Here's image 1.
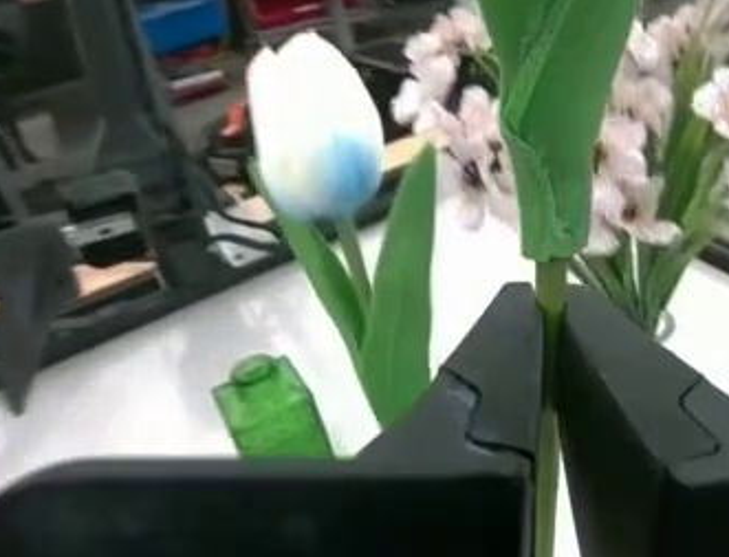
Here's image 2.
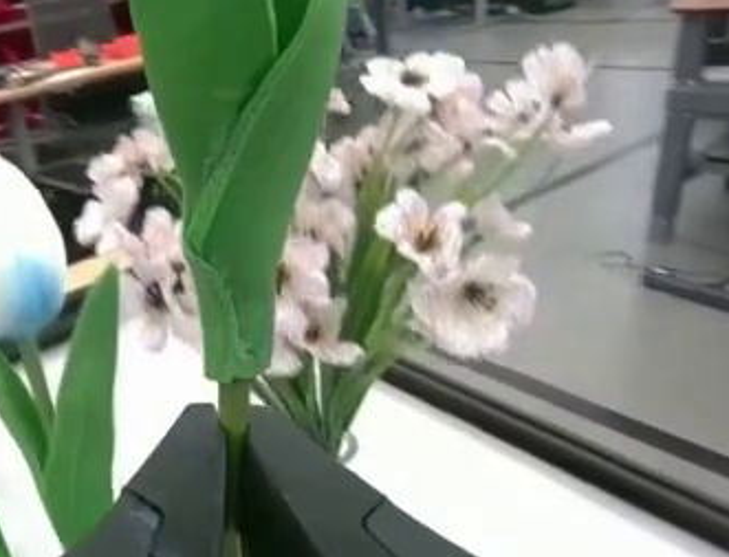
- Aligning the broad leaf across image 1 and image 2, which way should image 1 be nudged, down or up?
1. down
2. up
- 1
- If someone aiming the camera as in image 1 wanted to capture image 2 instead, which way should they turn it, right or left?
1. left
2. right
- 2
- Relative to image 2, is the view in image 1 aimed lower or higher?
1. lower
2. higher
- 1
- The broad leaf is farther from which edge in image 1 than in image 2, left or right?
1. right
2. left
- 2
